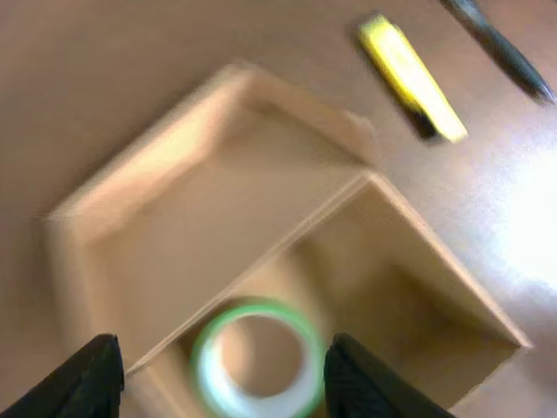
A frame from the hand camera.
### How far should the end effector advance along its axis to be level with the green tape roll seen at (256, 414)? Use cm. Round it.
14cm

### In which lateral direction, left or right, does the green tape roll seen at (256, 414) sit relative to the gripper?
right

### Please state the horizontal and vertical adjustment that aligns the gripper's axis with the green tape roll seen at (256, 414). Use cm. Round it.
right by 2cm, then down by 21cm

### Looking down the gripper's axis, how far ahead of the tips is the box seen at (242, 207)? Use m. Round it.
0.18m

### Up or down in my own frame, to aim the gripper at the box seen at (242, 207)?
down

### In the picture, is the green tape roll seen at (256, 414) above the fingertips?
no

